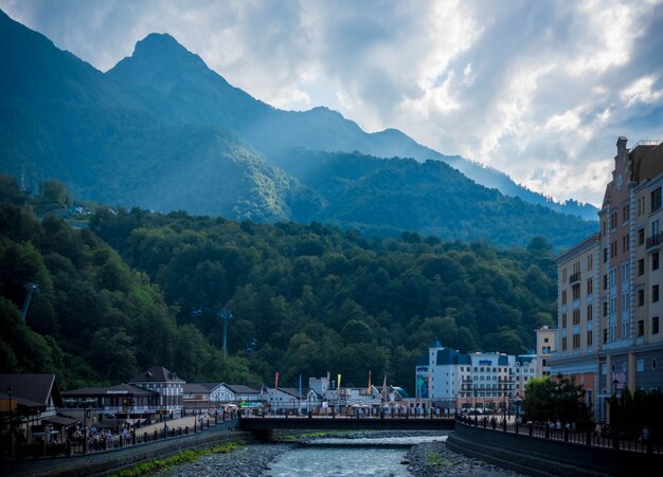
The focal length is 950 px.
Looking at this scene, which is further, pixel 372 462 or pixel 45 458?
pixel 372 462

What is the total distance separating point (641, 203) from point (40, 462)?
37878mm

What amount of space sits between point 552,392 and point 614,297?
8.45 m

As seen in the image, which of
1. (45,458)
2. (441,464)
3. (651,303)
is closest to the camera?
(45,458)

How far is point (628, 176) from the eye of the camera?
198 ft

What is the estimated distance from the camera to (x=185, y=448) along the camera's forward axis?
72.8m

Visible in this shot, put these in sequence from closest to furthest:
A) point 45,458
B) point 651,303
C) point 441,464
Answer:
point 45,458 → point 651,303 → point 441,464

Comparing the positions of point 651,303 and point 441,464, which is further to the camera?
point 441,464

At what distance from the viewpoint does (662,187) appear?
5425 centimetres

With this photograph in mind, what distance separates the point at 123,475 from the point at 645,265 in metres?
33.4

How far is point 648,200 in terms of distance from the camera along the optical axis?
56.9 meters

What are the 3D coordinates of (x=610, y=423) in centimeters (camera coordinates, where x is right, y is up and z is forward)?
(1608, -1068, 5447)

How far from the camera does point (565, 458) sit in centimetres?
4791

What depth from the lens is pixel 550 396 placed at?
65.4 m

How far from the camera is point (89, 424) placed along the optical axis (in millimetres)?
73938

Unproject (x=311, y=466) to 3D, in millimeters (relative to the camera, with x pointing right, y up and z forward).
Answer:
(-1471, -17178, 71000)

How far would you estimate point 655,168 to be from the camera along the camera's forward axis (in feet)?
188

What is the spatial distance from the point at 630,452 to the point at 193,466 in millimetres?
33952

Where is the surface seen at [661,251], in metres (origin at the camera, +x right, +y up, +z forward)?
(19.04, -0.73, 54.56)

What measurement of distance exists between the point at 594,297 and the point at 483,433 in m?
13.0

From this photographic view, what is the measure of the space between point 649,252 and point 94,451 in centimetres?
3439

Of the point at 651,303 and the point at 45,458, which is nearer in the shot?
the point at 45,458

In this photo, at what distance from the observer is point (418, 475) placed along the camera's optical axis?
61.8 metres
